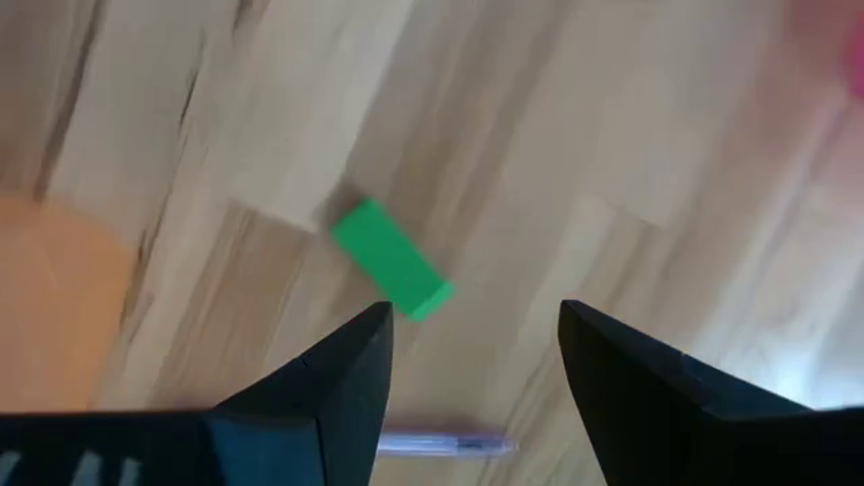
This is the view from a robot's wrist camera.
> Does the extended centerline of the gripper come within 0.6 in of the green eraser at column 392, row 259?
no
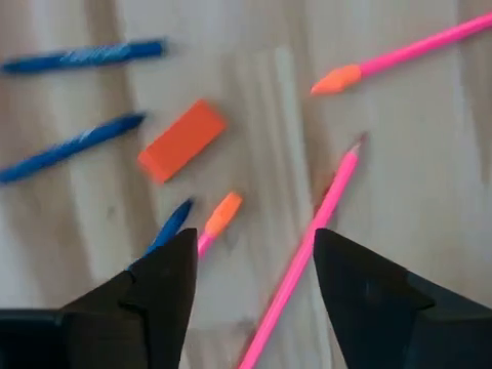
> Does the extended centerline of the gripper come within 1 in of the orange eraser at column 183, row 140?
no
